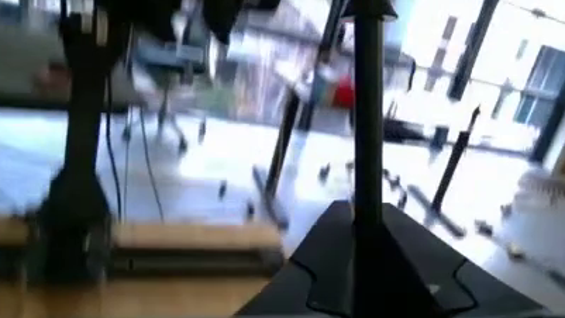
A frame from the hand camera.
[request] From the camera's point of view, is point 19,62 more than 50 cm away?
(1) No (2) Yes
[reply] 2
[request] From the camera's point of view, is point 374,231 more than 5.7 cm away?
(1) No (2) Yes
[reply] 2
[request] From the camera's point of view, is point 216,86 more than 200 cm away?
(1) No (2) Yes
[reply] 2
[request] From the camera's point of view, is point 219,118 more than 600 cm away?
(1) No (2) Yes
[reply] 1
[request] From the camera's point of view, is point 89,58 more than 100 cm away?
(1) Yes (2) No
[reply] 2
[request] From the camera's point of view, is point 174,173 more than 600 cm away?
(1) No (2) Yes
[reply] 1
